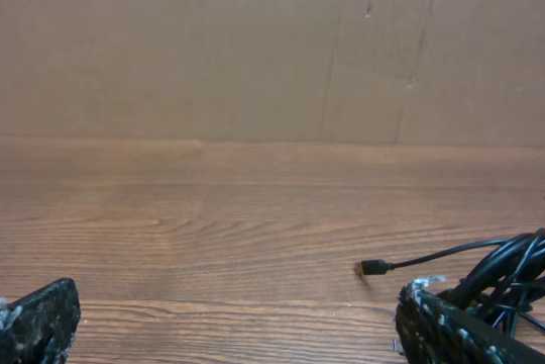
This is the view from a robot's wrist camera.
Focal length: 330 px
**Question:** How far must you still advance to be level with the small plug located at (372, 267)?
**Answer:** Roughly 7.0 inches.

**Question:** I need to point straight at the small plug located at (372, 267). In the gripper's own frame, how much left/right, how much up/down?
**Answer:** Go 5.0 inches right and 5.5 inches down.

